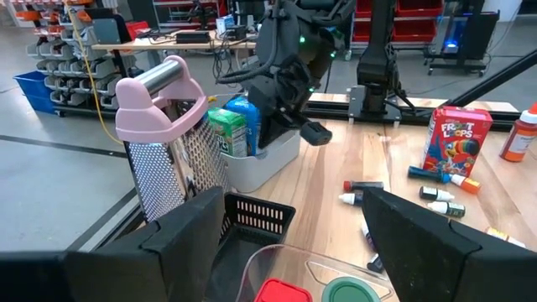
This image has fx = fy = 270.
- My fingers need to get to the tray located at (256, 222). Left or right, up or down, forward or back, by how much each? Roughly is fine.
- 0.03m left, then 0.18m down, then 0.25m forward
- Estimate the gripper-frame move that brings the fingertips to the green lid. Roughly is fine.
- 0.05m right, then 0.12m down, then 0.07m forward
